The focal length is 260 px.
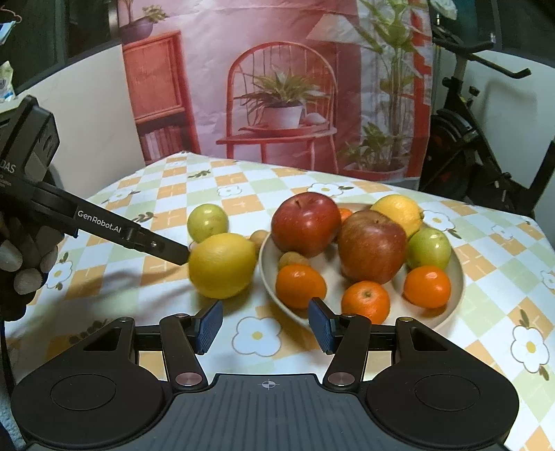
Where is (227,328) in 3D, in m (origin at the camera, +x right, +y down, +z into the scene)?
(-0.031, 0.069, 0.202)

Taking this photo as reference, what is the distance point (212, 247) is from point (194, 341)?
117mm

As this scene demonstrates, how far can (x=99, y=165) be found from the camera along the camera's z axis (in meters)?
1.061

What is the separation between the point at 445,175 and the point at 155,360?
1.345m

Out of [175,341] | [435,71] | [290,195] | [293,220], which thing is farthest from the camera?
[435,71]

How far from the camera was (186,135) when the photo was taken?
81.6 cm

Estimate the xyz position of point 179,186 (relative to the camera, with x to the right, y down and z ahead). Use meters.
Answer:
(-0.159, -0.103, 0.452)

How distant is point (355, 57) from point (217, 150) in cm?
64.2

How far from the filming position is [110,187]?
1.657ft

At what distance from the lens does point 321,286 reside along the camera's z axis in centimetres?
19.4

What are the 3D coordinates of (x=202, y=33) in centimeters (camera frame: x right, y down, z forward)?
(-20.7, -68.2, 61.9)

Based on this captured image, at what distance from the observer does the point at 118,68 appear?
83.1cm

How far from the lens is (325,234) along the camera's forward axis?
0.739 feet

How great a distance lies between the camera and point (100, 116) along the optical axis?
93.0 cm

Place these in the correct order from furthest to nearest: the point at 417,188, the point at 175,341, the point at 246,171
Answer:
the point at 417,188 → the point at 246,171 → the point at 175,341

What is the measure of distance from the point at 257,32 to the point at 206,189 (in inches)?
25.54

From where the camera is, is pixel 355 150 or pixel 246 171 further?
pixel 355 150

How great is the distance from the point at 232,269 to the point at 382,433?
173mm

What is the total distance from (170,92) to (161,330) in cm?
87.4

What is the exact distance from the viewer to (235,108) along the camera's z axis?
2.639ft

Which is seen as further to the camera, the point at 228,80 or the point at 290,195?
the point at 228,80

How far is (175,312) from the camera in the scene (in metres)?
0.218
